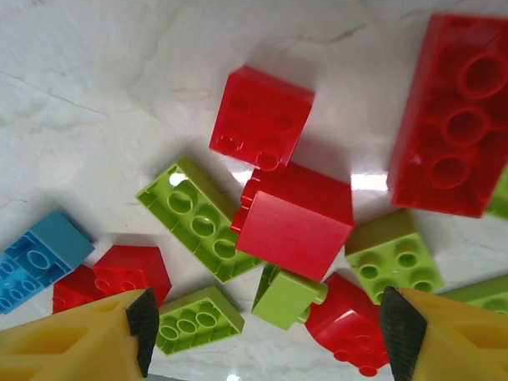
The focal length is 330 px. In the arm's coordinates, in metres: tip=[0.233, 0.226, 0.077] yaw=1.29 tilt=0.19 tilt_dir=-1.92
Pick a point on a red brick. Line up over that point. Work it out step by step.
Red brick: at (294, 220)
Going straight down, the gripper lands at: (286, 230)
Gap right in the picture ≈ 0.003 m
Gap up in the picture ≈ 0.005 m
Picture right, in the arm's axes = (cos(yaw), sin(yaw)) = (cos(1.29), sin(1.29)) = (0.277, 0.961)
Picture up, in the arm's axes = (-sin(yaw), cos(yaw)) = (-0.961, 0.277)
Move = gap right × picture right + gap up × picture up = 0.003 × (0.277, 0.961) + 0.005 × (-0.961, 0.277) = (-0.004, 0.004) m
Target = tip + move = (0.233, 0.226) + (-0.004, 0.004) = (0.229, 0.230) m
Distance to move = √((-0.004)² + 0.004²) = 0.006 m
Lined up already (within 0.02 m)? 0.006 < 0.02, so yes
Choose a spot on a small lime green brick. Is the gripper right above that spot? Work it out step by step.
Small lime green brick: at (288, 298)
Going straight down, the gripper lands at: (286, 230)
Gap right in the picture ≈ 0.001 m
Gap up in the picture ≈ -0.035 m
Picture right, in the arm's axes = (cos(yaw), sin(yaw)) = (cos(1.29), sin(1.29)) = (0.277, 0.961)
Picture up, in the arm's axes = (-sin(yaw), cos(yaw)) = (-0.961, 0.277)
Move = gap right × picture right + gap up × picture up = 0.001 × (0.277, 0.961) + (-0.035) × (-0.961, 0.277) = (0.034, -0.009) m
Target = tip + move = (0.233, 0.226) + (0.034, -0.009) = (0.267, 0.217) m
Distance to move = √(0.034² + (-0.009)²) = 0.035 m
Lined up (within 0.02 m)? 0.035 ≥ 0.02, so no
